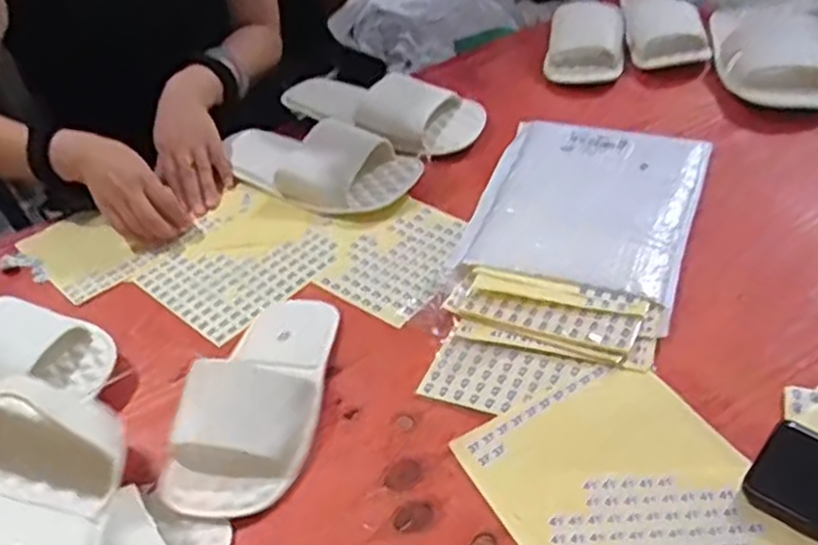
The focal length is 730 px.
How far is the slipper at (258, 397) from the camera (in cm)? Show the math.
Opposite edges: (277, 303), (225, 520)
Real size across the view ≈ 18.4 cm
Size in pixels = √((277 − 225)² + (520 − 303)²) = 223 px
Distance = focal length × real size ÷ size in pixels = 730 × 18.4 ÷ 223 = 60.2 cm
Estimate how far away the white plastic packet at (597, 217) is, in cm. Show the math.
Opposite edges: (479, 200), (686, 250)
Real size across the view ≈ 22.0 cm
Size in pixels = √((686 − 479)² + (250 − 200)²) = 213 px
Distance = focal length × real size ÷ size in pixels = 730 × 22.0 ÷ 213 = 75.4 cm
